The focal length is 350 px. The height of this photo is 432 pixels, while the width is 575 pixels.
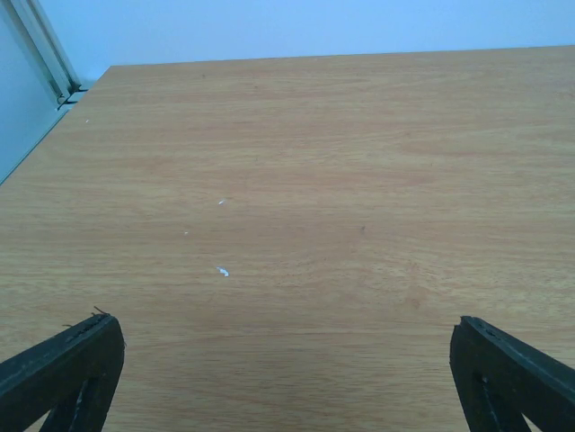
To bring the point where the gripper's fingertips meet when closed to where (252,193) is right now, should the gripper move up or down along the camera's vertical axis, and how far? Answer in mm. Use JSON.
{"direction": "up", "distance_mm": 49}

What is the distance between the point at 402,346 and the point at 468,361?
0.092 metres

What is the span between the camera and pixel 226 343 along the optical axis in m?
0.179

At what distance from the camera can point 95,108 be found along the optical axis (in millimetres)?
366

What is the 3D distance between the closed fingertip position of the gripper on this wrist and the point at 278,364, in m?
0.084

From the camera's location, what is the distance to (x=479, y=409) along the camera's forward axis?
0.081 metres

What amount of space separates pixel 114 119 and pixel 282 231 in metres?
0.230

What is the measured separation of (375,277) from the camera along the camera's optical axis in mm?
200

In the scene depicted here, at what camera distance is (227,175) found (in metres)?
0.273

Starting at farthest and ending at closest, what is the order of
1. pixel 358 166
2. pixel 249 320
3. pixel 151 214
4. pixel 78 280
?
pixel 358 166
pixel 151 214
pixel 78 280
pixel 249 320

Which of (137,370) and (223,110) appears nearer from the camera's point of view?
(137,370)

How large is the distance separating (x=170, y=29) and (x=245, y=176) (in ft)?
0.832

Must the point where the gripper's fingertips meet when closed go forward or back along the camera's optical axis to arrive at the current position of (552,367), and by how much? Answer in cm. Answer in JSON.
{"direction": "back", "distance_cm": 2.8}

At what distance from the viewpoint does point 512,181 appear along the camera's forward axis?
0.247 m

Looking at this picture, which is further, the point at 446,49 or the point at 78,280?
the point at 446,49

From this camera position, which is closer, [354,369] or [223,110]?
[354,369]

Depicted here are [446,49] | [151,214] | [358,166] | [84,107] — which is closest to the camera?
[151,214]

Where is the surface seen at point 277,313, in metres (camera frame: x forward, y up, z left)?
(0.189, -0.054, 0.004)

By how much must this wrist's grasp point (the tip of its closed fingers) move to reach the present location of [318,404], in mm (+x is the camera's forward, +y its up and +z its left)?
(61, -52, -15)

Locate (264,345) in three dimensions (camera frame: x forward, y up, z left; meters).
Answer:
(0.177, -0.066, 0.010)

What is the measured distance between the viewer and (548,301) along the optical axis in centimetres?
18.2

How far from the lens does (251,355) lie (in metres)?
0.174

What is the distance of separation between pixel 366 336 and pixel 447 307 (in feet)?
0.155

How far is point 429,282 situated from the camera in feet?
0.642

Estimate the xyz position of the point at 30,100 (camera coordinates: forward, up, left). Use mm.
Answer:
(399, 129, 291)

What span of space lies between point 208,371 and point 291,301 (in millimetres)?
55

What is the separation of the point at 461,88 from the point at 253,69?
221 millimetres
